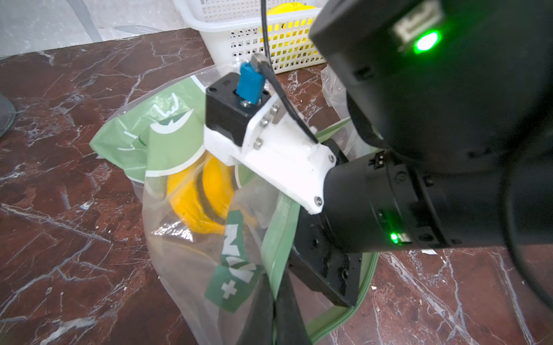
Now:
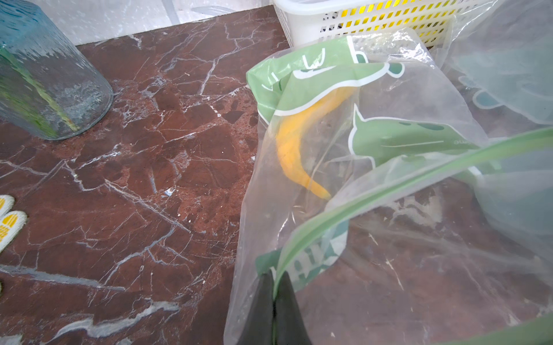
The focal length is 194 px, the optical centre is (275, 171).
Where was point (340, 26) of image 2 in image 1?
[248, 43]
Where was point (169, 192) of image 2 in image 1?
[86, 206]
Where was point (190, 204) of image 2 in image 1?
[110, 214]
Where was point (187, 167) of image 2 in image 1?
[108, 179]
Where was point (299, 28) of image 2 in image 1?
[211, 44]
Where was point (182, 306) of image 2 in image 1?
[99, 319]
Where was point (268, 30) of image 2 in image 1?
[196, 48]
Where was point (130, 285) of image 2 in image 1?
[33, 312]
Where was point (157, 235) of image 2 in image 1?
[69, 252]
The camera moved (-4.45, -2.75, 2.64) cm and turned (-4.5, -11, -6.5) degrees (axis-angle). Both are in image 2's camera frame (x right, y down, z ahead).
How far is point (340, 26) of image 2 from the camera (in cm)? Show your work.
Same point in image 1: (248, 43)
Lens distortion: small, but non-square pixels can throw off triangulation
Depth ≈ 23.4 cm
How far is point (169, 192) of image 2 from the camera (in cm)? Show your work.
Same point in image 1: (86, 206)
Lens distortion: small
With the camera's turn undone = (86, 206) rotated by (4.5, 11, 6.5) degrees = (147, 170)
Shift in x = 147 − 169 = -22 px
Pixels from centre = 147 − 275 = -128 px
Depth = (focal length × move right − pixels from centre × move ahead) / shift = (194 × (-4.45) − (-128) × 2.64) / (-22) = (-863.3 − (-337.92)) / (-22) = -525.38 / (-22) = 23.9 cm
